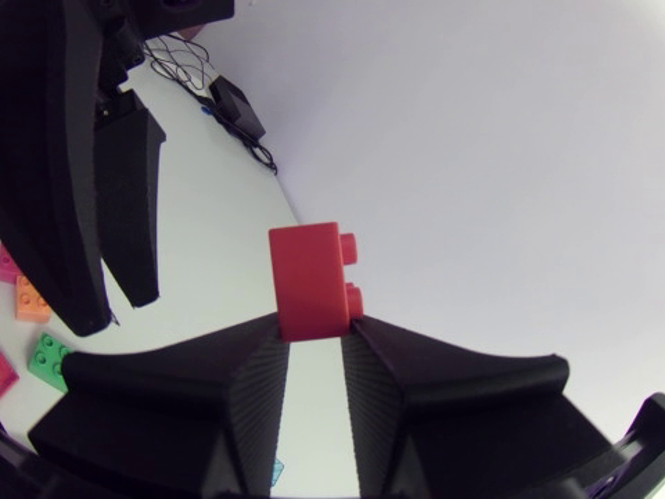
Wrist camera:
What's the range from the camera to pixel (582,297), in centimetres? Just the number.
46.2
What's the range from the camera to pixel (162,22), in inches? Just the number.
3.6
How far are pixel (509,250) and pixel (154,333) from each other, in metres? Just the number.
0.603
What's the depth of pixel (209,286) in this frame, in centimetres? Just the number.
38.7
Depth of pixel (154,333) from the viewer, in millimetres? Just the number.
271
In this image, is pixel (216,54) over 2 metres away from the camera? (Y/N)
N
